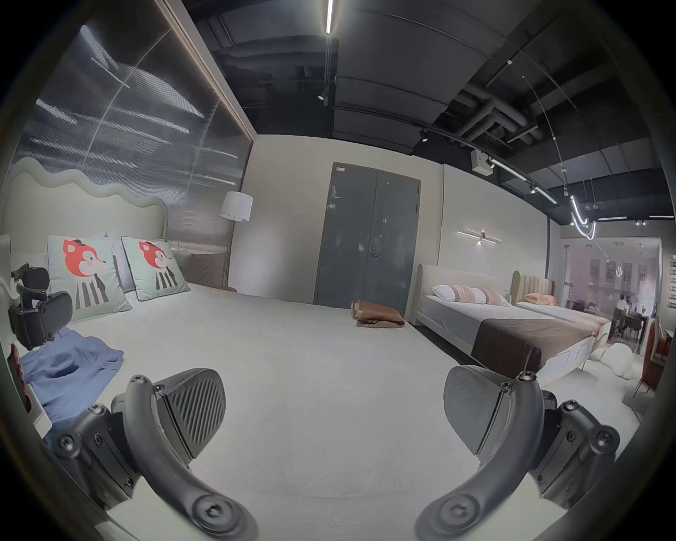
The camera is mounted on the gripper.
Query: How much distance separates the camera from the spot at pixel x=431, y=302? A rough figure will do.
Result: 255 centimetres
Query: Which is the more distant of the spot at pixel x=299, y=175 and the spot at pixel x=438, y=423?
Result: the spot at pixel x=299, y=175
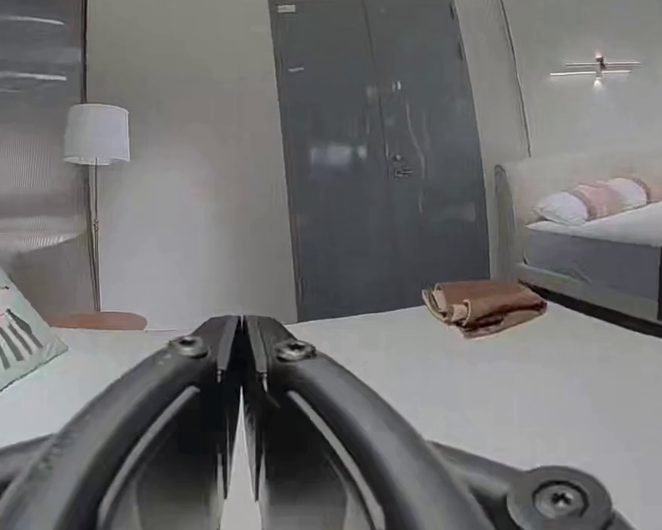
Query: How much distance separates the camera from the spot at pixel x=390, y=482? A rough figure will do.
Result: 7 centimetres
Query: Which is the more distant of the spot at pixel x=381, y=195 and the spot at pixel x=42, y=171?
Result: the spot at pixel x=381, y=195
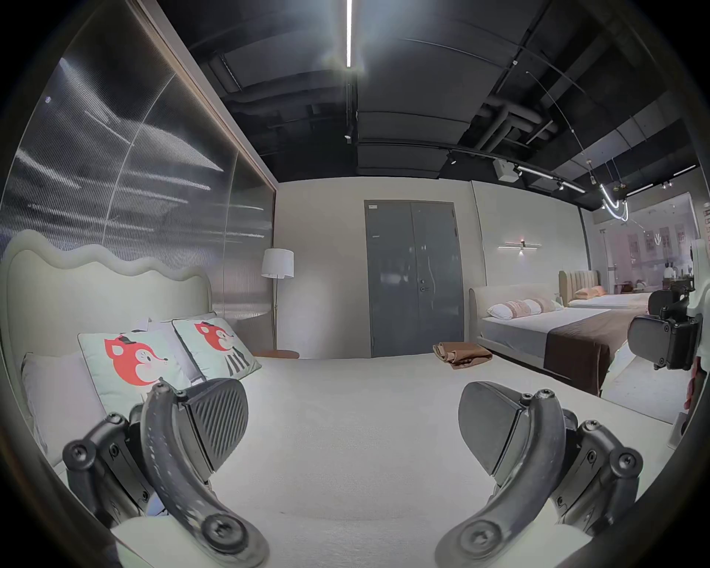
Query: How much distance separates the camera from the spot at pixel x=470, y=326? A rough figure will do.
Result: 287 centimetres
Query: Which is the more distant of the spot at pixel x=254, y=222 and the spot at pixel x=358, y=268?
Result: the spot at pixel x=358, y=268
